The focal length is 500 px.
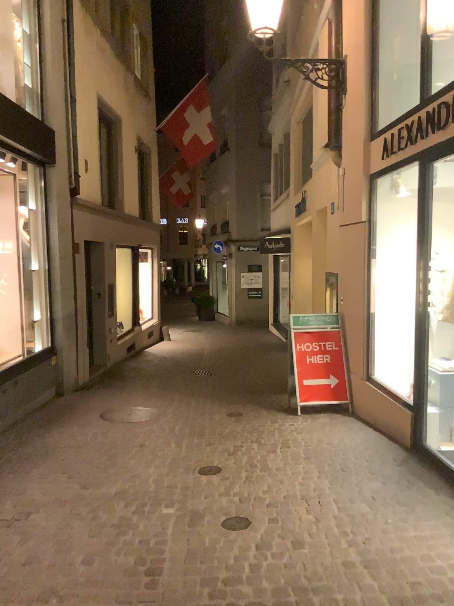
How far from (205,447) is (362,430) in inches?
61.1

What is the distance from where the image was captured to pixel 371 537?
2.99 metres

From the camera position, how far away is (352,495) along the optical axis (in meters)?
3.56

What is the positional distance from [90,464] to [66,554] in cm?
144

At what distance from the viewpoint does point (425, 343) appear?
163 inches

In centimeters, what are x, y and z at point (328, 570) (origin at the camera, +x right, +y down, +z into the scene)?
(55, 145, 267)

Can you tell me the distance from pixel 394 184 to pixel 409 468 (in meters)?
2.39

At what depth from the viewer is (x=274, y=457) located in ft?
14.4

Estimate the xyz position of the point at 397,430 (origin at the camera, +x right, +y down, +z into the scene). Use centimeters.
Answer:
(152, 119, 447)

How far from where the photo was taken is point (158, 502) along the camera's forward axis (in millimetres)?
3562

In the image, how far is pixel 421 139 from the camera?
4.05 metres

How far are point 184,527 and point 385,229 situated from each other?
120 inches

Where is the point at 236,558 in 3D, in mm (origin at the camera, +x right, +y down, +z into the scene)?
(58, 1461, 2803)

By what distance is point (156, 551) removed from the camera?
2896 mm

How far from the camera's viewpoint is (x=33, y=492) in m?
3.72

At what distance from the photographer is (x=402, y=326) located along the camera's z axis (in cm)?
440
